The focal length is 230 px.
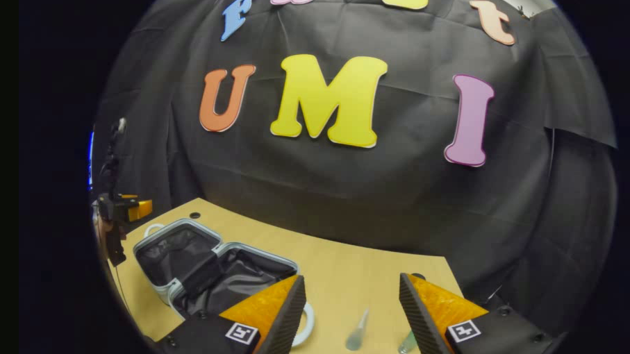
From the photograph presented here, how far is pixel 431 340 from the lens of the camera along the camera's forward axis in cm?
6.1

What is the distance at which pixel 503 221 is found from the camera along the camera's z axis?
614 mm

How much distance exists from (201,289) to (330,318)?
32.5 centimetres

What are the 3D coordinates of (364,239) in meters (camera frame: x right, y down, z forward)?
(0.177, 0.254, 0.786)

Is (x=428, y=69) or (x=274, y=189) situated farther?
(x=274, y=189)

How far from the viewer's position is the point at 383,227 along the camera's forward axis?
753mm

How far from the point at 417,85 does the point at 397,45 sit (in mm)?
187

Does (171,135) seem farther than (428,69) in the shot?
Yes

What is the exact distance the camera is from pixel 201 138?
950 millimetres

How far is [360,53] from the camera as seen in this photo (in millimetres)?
678

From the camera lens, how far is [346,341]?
0.356m

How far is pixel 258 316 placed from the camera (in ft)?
0.292

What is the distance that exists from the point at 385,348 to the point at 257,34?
4.204 ft

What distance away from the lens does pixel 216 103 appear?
89.6cm

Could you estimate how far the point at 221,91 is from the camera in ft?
2.866

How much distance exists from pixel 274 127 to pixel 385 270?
674 millimetres

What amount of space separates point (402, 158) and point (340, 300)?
510 mm

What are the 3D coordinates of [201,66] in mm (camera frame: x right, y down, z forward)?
(-580, -625, 899)

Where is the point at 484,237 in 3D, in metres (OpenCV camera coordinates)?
(0.620, 0.241, 0.645)

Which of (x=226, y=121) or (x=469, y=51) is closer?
(x=469, y=51)

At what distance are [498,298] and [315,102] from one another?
1.277 metres
